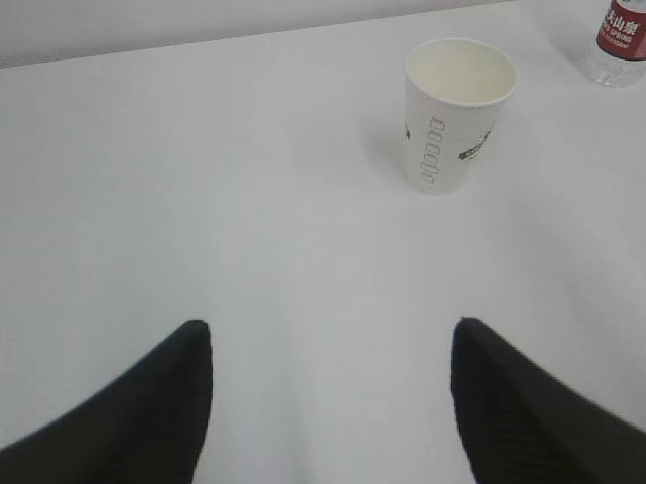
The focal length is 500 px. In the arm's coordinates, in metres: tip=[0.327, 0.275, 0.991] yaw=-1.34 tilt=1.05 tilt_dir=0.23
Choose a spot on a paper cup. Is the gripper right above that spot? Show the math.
Paper cup: at (460, 80)
Going straight down, the gripper lands: below the image
Offset right in the image ≈ 0.118 m
Offset up in the image ≈ 0.327 m
Image right, in the arm's axes = (cos(yaw), sin(yaw)) = (cos(-1.34), sin(-1.34)) = (0.229, -0.973)
Image up, in the arm's axes = (-sin(yaw), cos(yaw)) = (0.973, 0.229)
Move = offset right × image right + offset up × image up = 0.118 × (0.229, -0.973) + 0.327 × (0.973, 0.229) = (0.345, -0.040) m
Goal = tip + move = (0.327, 0.275) + (0.345, -0.040) = (0.672, 0.235) m
Distance to move = √(0.345² + (-0.040)²) = 0.347 m
Lined up (within 0.02 m)? 0.347 ≥ 0.02, so no
